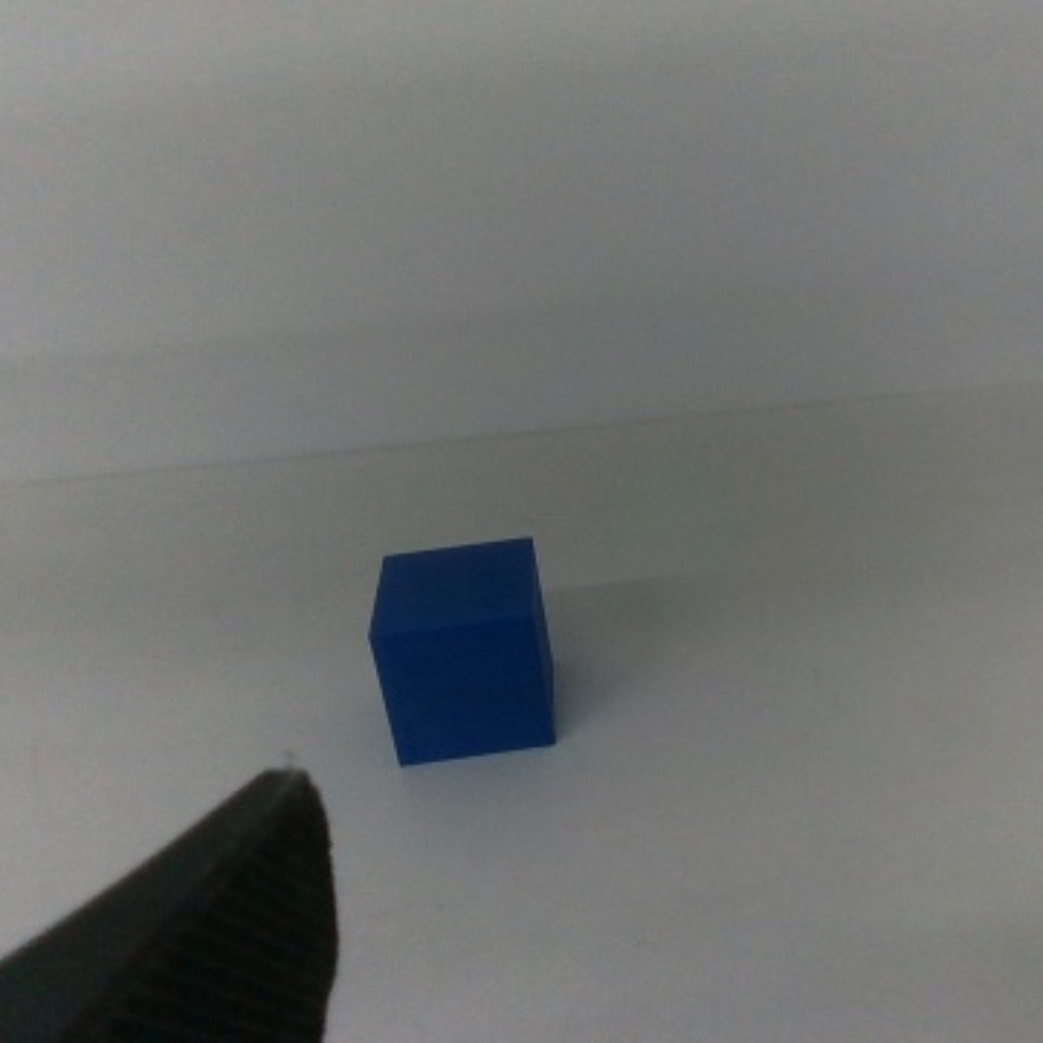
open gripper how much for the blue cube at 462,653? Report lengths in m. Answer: 0.052 m
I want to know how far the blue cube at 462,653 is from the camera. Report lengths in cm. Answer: 39.5 cm
